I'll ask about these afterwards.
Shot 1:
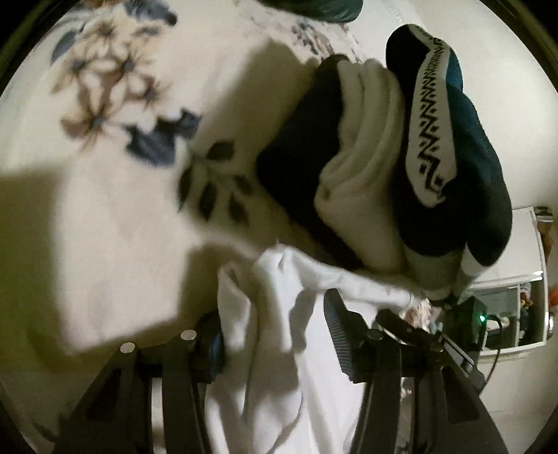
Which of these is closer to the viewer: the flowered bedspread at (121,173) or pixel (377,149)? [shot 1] The flowered bedspread at (121,173).
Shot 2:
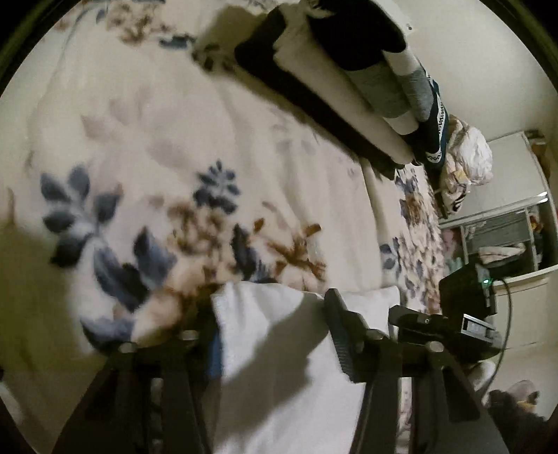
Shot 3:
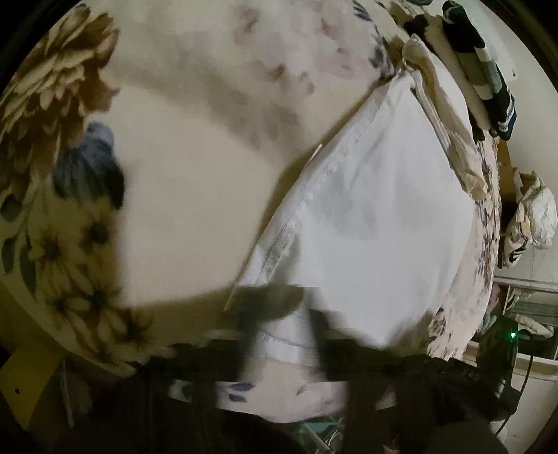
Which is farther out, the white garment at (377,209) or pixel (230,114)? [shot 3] The white garment at (377,209).
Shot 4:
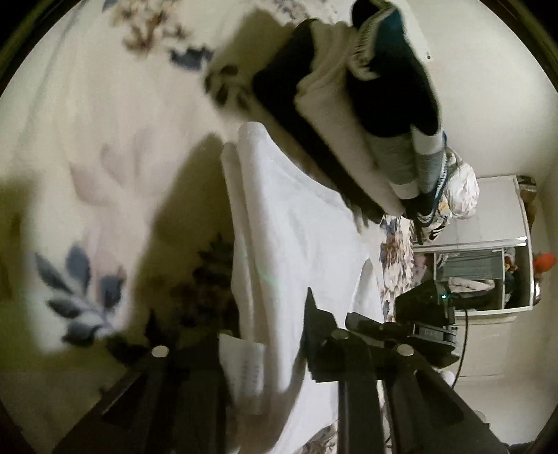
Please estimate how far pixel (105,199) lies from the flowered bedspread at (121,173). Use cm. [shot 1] 1.4cm.
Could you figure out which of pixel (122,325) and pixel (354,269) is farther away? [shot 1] Pixel (354,269).
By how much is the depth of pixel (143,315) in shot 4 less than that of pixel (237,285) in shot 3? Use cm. 2.9cm.
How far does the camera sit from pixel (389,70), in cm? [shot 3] 13.6cm.
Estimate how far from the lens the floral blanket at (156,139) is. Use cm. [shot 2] 10.1cm.
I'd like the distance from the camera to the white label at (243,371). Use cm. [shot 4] 7.2cm.
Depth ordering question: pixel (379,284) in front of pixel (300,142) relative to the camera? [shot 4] Nope.
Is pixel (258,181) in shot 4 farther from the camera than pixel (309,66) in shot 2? Nope.
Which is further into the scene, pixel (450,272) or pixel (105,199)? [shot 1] Pixel (450,272).
